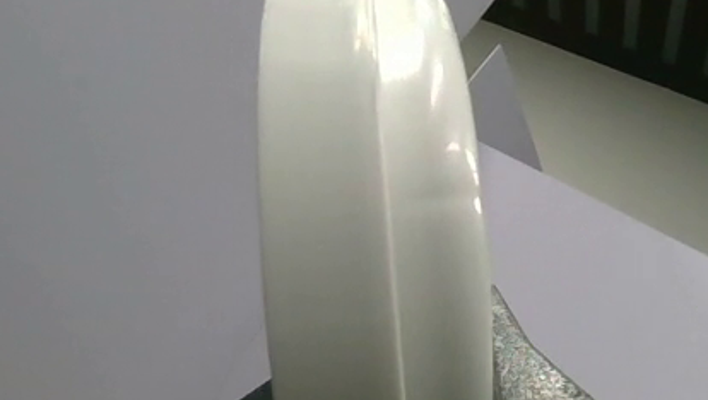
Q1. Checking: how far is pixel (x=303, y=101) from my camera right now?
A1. 7.1 centimetres

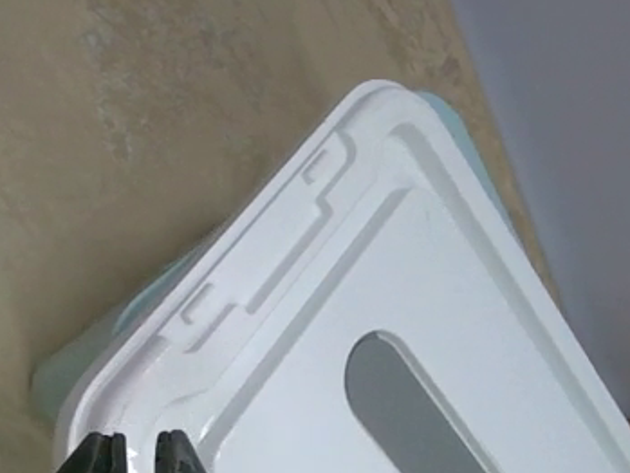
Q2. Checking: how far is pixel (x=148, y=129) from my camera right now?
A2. 42.9 centimetres

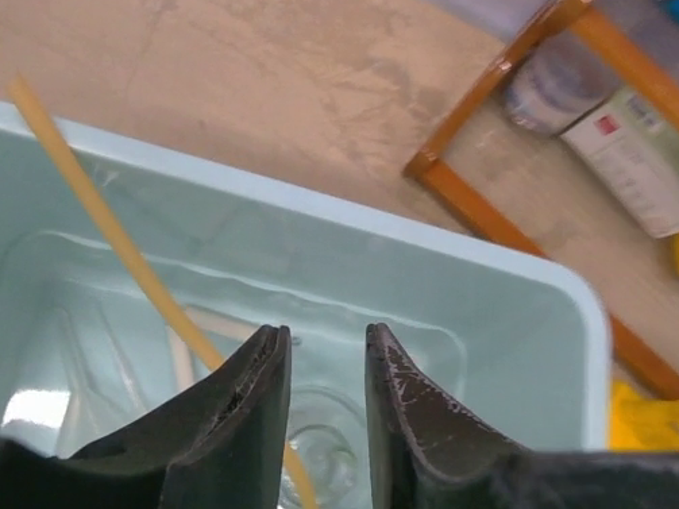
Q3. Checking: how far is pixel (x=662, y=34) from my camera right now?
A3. 30.7 centimetres

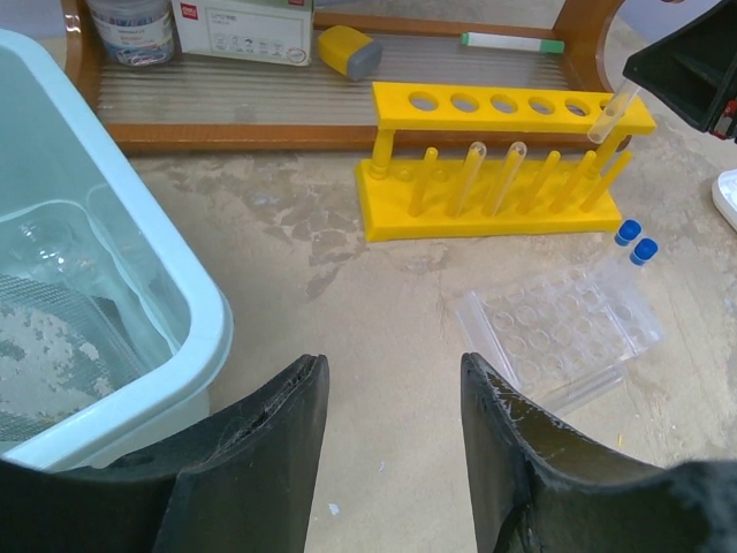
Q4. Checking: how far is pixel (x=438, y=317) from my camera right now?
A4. 36.5 centimetres

